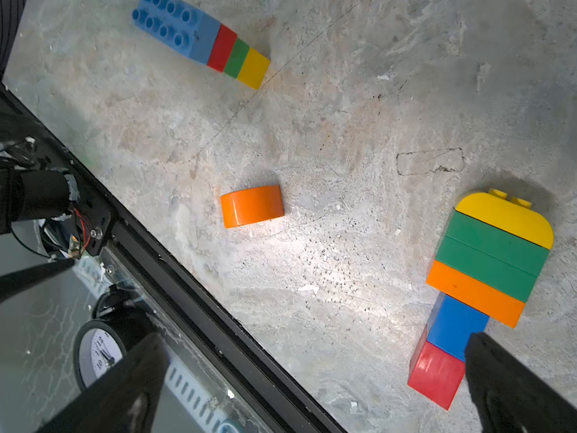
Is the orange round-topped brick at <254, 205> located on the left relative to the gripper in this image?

yes

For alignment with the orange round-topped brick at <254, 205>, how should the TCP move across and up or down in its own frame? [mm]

Move 54 millimetres to the left and 63 millimetres down.

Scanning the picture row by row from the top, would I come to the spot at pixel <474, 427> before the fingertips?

No.

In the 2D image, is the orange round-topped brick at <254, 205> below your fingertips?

No.

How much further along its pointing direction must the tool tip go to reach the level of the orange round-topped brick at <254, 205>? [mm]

About 189 millimetres, forward only.

